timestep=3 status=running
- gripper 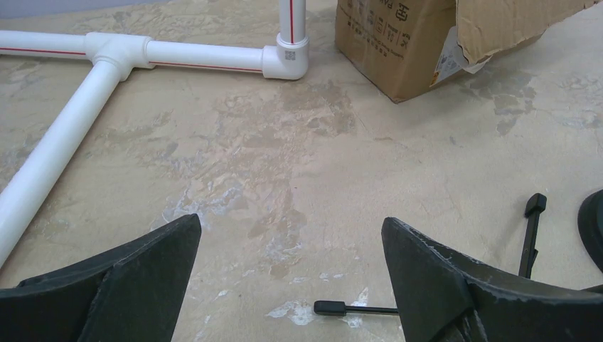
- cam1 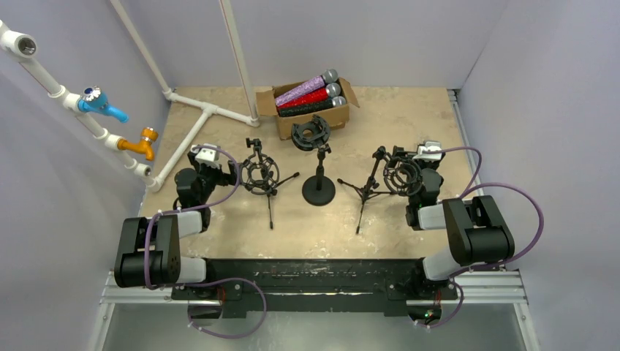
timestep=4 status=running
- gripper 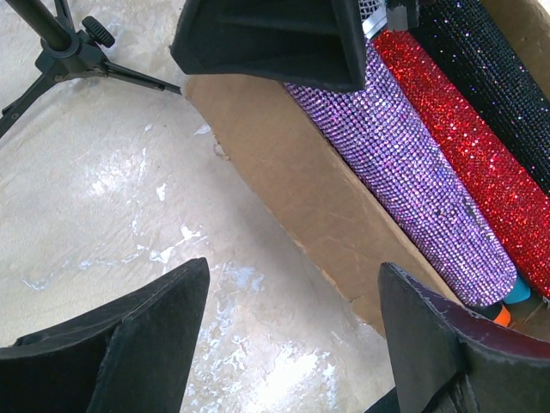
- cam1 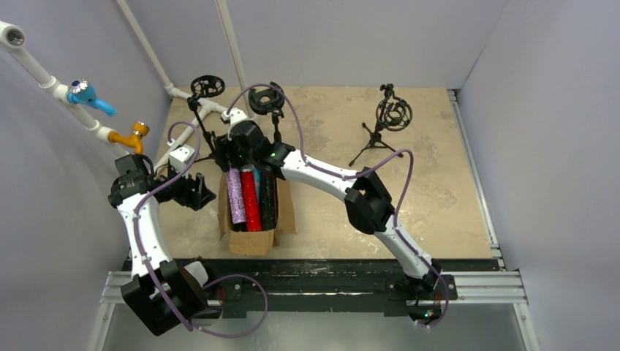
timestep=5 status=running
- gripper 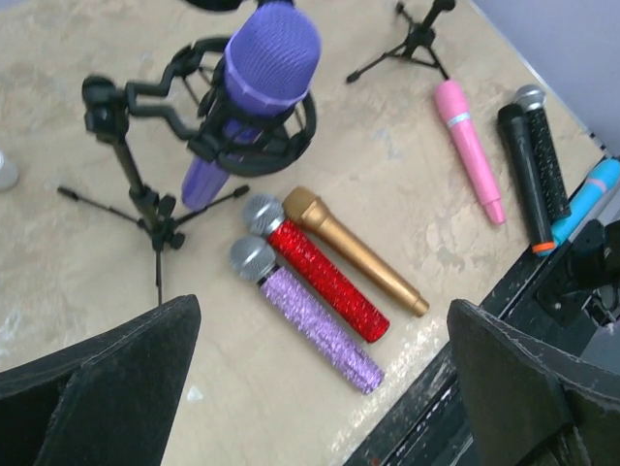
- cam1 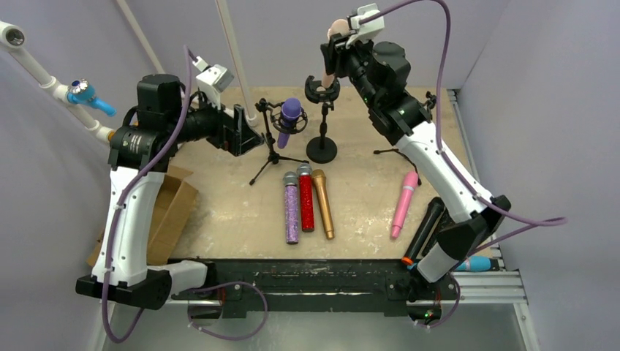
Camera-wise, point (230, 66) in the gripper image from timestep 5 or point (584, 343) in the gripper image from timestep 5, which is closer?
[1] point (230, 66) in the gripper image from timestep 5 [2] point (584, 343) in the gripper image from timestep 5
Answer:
[1] point (230, 66) in the gripper image from timestep 5
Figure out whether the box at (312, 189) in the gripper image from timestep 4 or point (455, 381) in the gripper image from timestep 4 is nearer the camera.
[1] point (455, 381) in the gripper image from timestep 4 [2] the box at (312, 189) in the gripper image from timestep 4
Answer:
[1] point (455, 381) in the gripper image from timestep 4
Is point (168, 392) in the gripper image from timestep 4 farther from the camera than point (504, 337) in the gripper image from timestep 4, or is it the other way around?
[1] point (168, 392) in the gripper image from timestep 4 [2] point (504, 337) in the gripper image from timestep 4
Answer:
[1] point (168, 392) in the gripper image from timestep 4
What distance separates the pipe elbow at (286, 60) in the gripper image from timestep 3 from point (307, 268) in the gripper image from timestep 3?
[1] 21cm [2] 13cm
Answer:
[1] 21cm
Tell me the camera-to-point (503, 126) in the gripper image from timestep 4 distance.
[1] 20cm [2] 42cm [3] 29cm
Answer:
[1] 20cm
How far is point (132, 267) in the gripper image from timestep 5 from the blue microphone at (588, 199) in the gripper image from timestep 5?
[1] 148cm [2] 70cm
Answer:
[2] 70cm
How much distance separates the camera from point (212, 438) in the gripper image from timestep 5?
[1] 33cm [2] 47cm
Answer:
[2] 47cm
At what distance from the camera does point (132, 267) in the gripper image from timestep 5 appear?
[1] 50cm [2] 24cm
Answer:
[1] 50cm
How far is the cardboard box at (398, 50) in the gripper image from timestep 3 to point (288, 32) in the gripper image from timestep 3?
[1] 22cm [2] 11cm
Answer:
[2] 11cm
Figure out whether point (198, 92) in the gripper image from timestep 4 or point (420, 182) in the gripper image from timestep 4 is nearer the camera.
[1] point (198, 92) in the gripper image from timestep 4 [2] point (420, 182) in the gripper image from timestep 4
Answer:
[2] point (420, 182) in the gripper image from timestep 4
